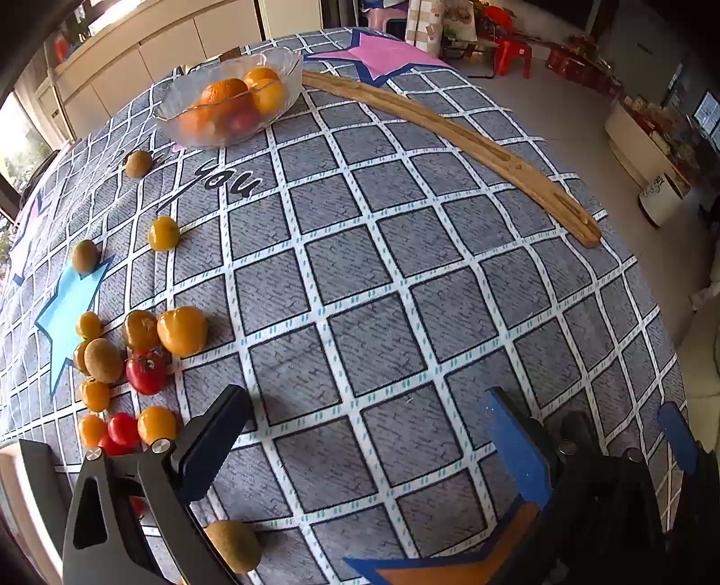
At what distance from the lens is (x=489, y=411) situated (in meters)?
0.091

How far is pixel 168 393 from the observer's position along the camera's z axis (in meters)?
0.098

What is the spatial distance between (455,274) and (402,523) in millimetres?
103

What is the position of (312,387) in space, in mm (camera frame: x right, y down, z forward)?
(-19, 30, 99)

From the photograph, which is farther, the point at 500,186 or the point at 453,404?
the point at 500,186

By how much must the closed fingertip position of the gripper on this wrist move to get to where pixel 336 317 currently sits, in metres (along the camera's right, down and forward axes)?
(-0.010, -0.031, -0.022)

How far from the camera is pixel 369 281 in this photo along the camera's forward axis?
0.114m

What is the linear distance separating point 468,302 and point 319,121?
15.3 cm

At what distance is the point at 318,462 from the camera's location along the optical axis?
0.089m

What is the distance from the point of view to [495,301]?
10.9 cm

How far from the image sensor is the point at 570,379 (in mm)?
95

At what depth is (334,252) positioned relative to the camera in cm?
11.9

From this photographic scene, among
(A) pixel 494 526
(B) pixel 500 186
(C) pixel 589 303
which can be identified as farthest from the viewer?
(B) pixel 500 186

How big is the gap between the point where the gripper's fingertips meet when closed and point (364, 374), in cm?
3.2

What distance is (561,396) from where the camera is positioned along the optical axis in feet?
0.305

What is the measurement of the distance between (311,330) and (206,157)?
0.502 feet

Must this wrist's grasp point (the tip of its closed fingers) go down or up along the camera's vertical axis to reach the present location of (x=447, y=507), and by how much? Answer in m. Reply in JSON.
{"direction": "down", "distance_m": 0.040}

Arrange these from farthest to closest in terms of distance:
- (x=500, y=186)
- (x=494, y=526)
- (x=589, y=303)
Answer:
1. (x=500, y=186)
2. (x=589, y=303)
3. (x=494, y=526)

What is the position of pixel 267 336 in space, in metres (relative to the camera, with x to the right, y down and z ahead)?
(-0.038, 0.012, 0.107)

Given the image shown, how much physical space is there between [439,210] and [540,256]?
56 millimetres

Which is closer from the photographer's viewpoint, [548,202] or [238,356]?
[238,356]

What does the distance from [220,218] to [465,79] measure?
0.240 m

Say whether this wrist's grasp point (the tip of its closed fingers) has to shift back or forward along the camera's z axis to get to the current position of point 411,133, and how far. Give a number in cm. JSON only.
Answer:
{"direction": "forward", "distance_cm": 1.9}

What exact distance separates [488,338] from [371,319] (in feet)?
0.158

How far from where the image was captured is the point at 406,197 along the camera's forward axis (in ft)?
0.425

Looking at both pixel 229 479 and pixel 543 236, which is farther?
pixel 543 236

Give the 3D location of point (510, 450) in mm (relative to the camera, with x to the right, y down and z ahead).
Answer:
(48, 47, 73)
